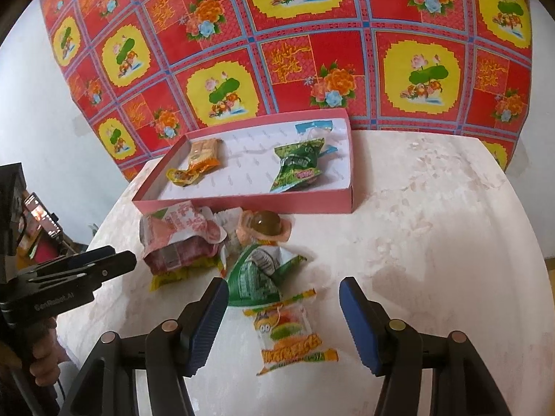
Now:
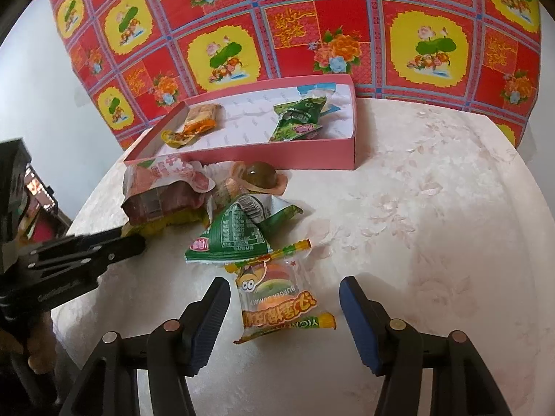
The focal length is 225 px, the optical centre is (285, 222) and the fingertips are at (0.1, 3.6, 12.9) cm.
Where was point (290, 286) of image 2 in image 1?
[300, 329]
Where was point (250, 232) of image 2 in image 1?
[264, 284]
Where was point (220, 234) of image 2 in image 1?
[238, 285]
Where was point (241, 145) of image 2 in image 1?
[247, 194]
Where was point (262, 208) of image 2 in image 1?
[272, 260]
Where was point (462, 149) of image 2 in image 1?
[453, 182]
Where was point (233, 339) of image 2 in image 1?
[255, 372]
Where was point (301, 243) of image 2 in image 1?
[307, 292]
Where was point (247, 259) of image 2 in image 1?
[263, 306]
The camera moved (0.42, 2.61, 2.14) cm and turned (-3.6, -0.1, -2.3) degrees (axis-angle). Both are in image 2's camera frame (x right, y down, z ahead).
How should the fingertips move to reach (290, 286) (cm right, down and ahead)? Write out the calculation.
In image 1: (300, 329)
Lens distortion: too large to triangulate
Depth ≈ 11.0 cm
Right of the camera = (x - centre x) × depth / focal length = (290 - 285) × 11.0 / 225 = 0.2 cm
Down from the camera = (y - centre y) × depth / focal length = (286 - 222) × 11.0 / 225 = 3.1 cm
Offset = (right, down, depth) - fingertips = (0.2, 3.1, 11.0) - (0.1, 3.6, 12.9) = (0.1, -0.5, -1.9) cm
Is that point where the fingertips would close? yes
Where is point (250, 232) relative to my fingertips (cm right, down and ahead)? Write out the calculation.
In image 1: (264, 284)
Lens distortion: small
Without the rotation = (264, 284) rotated by (3.6, 0.1, 2.3) degrees = (263, 268)
Parallax in y = 268 - 232 = 36 px
Pixels from centre = 268 - 222 = 46 px
Depth = (focal length × move down - pixels from centre × move ahead) / parallax = (225 × 2.61 - 46 × 2.14) / 36 = (587.25 - 98.44) / 36 = 488.81 / 36 = 13.6 cm
Right of the camera = (x - centre x) × depth / focal length = (250 - 285) × 13.6 / 225 = -2.1 cm
Down from the camera = (y - centre y) × depth / focal length = (232 - 222) × 13.6 / 225 = 0.6 cm
Offset = (right, down, depth) - fingertips = (-2.1, 0.6, 13.6) - (0.1, 3.6, 12.9) = (-2.2, -3.0, 0.7) cm
Is that point where the fingertips would close? no
